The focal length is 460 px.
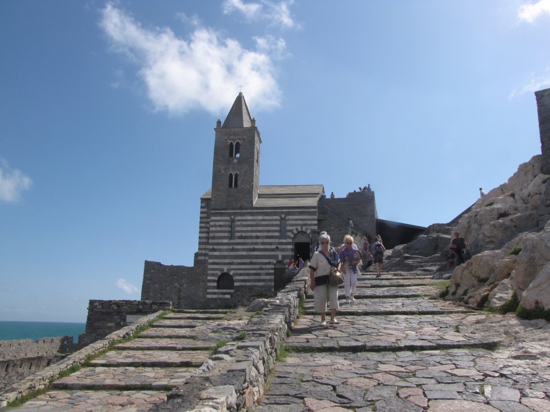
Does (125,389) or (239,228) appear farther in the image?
(239,228)

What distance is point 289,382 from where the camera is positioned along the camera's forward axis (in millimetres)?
5324

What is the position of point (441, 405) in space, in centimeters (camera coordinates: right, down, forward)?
(160, 191, 446)

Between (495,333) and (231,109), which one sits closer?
(495,333)

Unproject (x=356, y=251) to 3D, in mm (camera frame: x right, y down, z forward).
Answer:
(1812, 1019, 10383)

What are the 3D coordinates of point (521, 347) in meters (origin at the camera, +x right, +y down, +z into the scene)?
(3.27, 1.88, 6.17)

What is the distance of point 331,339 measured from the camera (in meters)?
7.23

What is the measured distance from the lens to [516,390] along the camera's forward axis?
4777mm

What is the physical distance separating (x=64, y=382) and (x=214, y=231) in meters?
21.7

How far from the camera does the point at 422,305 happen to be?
10.0m

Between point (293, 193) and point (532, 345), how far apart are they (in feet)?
87.5

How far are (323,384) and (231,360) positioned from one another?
107 centimetres

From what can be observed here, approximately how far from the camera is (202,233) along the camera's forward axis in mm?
30969

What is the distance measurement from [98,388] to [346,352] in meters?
4.46

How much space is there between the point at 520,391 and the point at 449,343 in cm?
199

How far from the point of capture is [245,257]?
96.8ft

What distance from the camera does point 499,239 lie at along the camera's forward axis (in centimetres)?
1381

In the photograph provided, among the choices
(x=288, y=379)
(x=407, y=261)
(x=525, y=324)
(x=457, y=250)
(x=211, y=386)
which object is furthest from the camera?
(x=407, y=261)

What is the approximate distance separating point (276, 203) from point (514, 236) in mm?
19004

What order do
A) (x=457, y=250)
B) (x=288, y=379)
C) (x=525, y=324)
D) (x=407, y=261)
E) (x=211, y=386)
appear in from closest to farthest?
(x=211, y=386) → (x=288, y=379) → (x=525, y=324) → (x=457, y=250) → (x=407, y=261)

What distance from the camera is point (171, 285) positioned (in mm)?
30469

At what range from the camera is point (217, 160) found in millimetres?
31750

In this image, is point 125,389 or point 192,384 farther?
point 125,389
